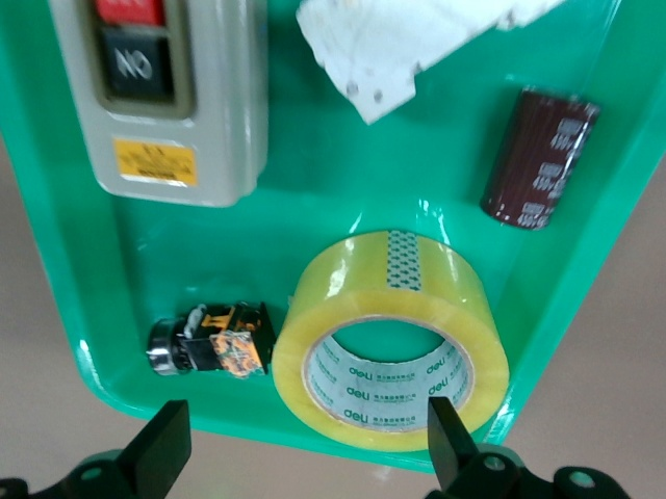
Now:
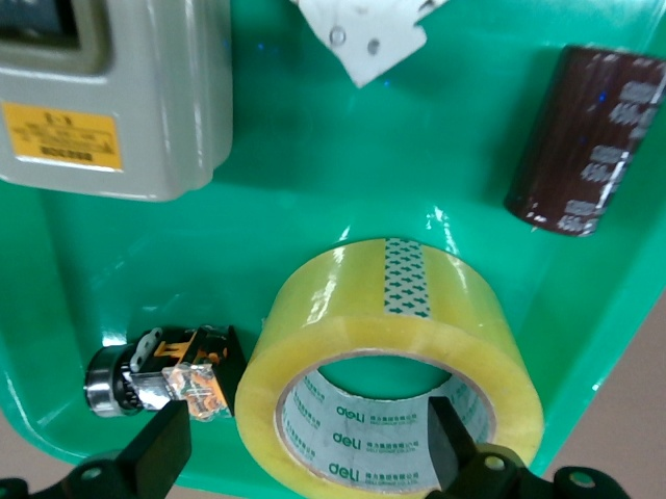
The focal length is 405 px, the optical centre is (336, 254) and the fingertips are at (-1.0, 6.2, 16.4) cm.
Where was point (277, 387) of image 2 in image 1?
[305, 346]
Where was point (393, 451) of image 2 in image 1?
[395, 401]
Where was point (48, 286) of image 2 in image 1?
[114, 271]
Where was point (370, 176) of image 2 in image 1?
[376, 182]
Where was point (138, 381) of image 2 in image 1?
[191, 346]
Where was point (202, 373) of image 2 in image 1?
[242, 339]
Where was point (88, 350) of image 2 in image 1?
[145, 323]
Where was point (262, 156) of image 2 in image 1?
[290, 167]
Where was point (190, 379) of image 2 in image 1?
[232, 344]
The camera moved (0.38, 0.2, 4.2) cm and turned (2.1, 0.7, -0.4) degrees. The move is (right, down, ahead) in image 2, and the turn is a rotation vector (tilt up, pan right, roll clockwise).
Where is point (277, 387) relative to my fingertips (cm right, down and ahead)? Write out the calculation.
Match in image 1: (305, 346)
Lens distortion: small
With the camera's turn undone = (305, 346) rotated by (-2.1, -0.7, 0.4) degrees = (299, 362)
Shift in y = 362 - 387 = -25 px
Pixels from centre = 362 - 254 = 108 px
Depth = (focal length · move down - pixels from centre · move ahead) / shift = (405 · 0.2 - 108 · 4.2) / (-25) = (81 - 453.6) / (-25) = -372.6 / (-25) = 14.9 cm
Right of the camera = (x - centre x) · depth / focal length = (277 - 336) · 14.9 / 405 = -2.2 cm
Down from the camera = (y - centre y) · depth / focal length = (387 - 254) · 14.9 / 405 = 4.9 cm
Offset = (right, down, depth) - fingertips = (-2.2, 4.9, 14.9) - (-1.0, 6.2, 16.4) = (-1.2, -1.3, -1.5) cm
Is that point where the fingertips would close? maybe
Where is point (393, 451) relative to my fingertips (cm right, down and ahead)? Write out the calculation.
Match in image 1: (395, 401)
Lens distortion: small
With the camera's turn undone = (395, 401) rotated by (-2.1, -0.7, 0.4) degrees = (390, 418)
Shift in y = 418 - 451 = -33 px
Pixels from centre = 418 - 254 = 164 px
Depth = (focal length · move down - pixels from centre · move ahead) / shift = (405 · 0.2 - 164 · 4.2) / (-33) = (81 - 688.8) / (-33) = -607.8 / (-33) = 18.4 cm
Right of the camera ≈ 2.6 cm
Down from the camera ≈ 9.1 cm
Offset = (right, down, depth) - fingertips = (2.6, 9.1, 18.4) - (-1.0, 6.2, 16.4) = (3.6, 2.9, 2.0) cm
Is that point where the fingertips would close? no
